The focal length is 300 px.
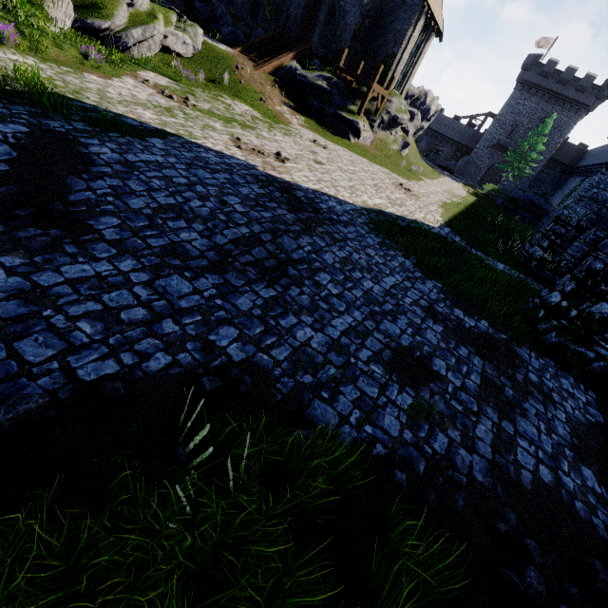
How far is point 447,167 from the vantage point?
42875mm

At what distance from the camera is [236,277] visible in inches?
205

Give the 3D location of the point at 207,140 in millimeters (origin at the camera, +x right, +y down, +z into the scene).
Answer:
(-2954, -5020, 9312)

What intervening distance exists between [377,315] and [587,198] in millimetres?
14602

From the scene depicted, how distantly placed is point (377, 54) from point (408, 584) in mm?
32550

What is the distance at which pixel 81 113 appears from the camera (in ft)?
22.7

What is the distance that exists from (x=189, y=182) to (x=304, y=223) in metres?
2.75

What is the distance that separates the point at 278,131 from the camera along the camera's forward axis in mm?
15227

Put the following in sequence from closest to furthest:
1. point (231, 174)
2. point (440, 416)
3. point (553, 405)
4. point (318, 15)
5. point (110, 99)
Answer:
point (440, 416), point (553, 405), point (231, 174), point (110, 99), point (318, 15)

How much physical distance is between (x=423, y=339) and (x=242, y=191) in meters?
5.41

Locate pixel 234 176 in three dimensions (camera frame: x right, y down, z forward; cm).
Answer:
(-181, -331, 787)

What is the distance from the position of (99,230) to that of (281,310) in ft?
9.99

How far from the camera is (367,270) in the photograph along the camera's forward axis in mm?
7496

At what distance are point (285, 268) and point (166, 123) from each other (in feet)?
21.9

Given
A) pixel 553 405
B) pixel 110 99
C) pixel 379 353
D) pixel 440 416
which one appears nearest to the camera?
pixel 440 416

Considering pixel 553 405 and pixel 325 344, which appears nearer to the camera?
pixel 325 344

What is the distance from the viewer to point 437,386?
511 cm

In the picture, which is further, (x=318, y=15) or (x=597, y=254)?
(x=318, y=15)

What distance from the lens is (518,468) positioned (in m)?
4.36

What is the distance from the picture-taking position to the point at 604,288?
7.72 metres

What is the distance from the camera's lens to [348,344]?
504 cm

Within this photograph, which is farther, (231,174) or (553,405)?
(231,174)

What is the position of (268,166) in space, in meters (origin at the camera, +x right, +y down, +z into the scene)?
(-1.14, -4.38, 9.70)
